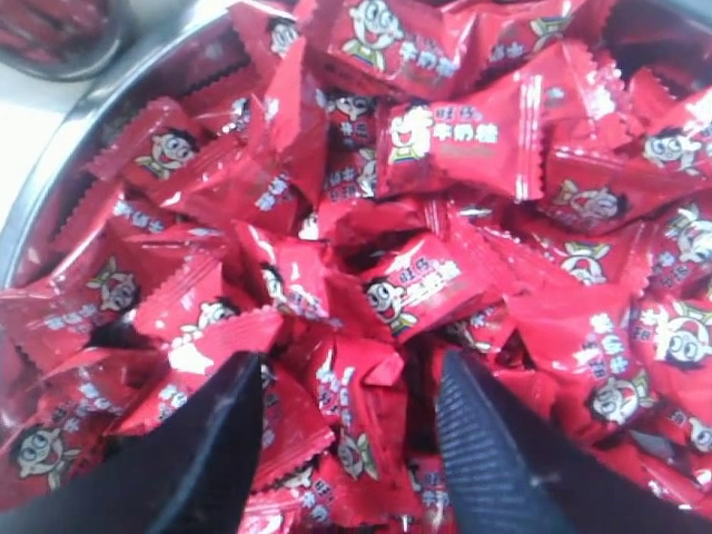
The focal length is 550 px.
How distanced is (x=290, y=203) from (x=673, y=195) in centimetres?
9.1

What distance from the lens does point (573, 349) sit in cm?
12.7

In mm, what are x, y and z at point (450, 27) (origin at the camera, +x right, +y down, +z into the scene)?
(23, -51, 130)

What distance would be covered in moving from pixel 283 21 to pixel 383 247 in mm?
62

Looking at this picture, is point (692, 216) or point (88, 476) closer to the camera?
point (88, 476)

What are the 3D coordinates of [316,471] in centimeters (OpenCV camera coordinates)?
(-1.0, 5.8, 14.1)

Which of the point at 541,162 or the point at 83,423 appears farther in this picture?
the point at 83,423

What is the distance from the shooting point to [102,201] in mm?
150

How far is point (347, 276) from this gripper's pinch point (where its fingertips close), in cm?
2.5

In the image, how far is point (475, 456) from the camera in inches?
3.59

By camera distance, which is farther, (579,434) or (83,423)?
(83,423)

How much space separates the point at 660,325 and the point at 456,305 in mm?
48

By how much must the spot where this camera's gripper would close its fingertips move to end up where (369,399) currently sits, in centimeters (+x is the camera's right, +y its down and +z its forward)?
(0.4, 0.7, 1.5)

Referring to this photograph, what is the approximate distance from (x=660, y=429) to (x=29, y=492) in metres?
0.156

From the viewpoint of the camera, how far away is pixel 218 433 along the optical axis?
0.084 metres

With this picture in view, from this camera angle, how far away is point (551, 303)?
13.2 cm

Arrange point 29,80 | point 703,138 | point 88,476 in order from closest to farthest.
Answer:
point 88,476
point 703,138
point 29,80

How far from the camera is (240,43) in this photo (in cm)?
14.9

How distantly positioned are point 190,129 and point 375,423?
9.1 centimetres

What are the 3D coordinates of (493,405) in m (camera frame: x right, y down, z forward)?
(0.023, 0.027, 0.091)

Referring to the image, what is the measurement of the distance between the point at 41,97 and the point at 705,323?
178 millimetres

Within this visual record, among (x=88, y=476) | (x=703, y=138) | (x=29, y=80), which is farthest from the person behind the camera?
(x=29, y=80)

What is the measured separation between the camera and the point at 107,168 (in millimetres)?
147

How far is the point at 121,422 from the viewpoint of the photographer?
0.146 meters

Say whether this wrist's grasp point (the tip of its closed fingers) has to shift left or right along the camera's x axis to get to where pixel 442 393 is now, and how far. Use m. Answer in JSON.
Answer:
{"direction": "right", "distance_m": 0.019}

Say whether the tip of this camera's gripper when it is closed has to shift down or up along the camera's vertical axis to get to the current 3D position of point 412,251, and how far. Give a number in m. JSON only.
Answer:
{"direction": "up", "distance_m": 0.030}

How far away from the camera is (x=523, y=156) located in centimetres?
12.3
